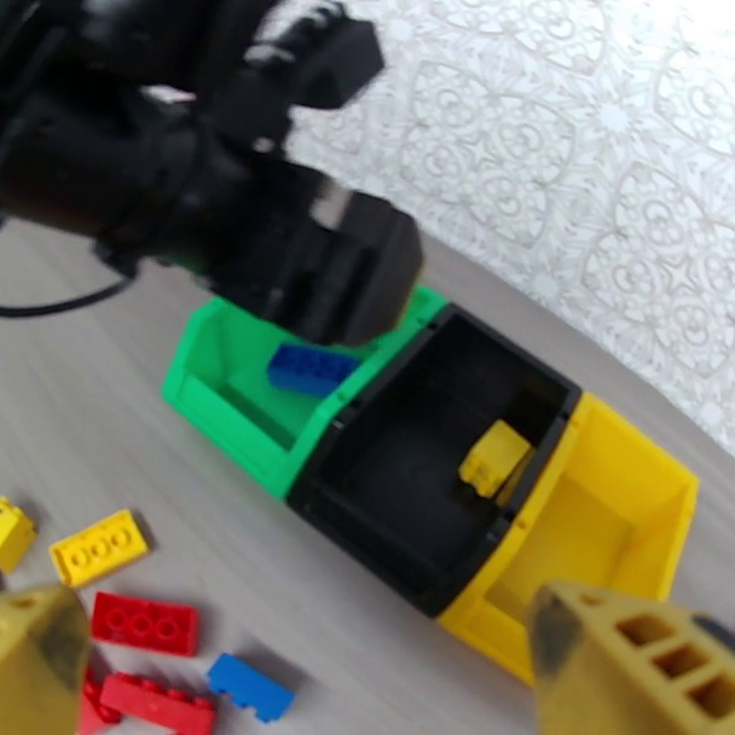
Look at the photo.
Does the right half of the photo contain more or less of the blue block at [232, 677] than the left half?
less
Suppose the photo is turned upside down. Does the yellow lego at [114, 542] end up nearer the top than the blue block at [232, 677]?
no
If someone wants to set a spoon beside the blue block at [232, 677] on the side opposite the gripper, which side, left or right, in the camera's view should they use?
left
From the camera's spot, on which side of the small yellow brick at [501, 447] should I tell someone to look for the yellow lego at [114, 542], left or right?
left
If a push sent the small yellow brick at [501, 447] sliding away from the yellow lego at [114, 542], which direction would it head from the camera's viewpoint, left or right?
right
